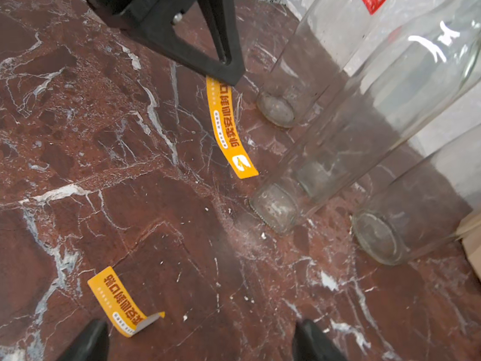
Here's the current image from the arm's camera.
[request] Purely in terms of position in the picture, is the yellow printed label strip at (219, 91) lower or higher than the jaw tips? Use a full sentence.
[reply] The yellow printed label strip at (219, 91) is higher in the picture.
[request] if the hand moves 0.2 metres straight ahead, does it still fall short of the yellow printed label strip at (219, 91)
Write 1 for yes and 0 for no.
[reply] 0
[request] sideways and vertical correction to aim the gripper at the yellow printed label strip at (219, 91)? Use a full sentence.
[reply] The end effector points straight at the yellow printed label strip at (219, 91) after shifting 0.01 metres to the right and 0.04 metres up.
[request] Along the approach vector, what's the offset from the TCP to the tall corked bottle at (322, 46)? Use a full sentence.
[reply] Along the gripper's pointing direction, the tall corked bottle at (322, 46) lies ahead of the fingertips by 0.30 metres.
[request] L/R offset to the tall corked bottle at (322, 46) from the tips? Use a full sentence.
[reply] Seen from the wrist camera, the tall corked bottle at (322, 46) is offset from the fingertips by 0.14 metres to the right.
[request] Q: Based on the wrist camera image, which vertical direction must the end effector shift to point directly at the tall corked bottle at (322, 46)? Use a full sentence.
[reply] In the camera picture, the vertical way to aim at the tall corked bottle at (322, 46) is up.
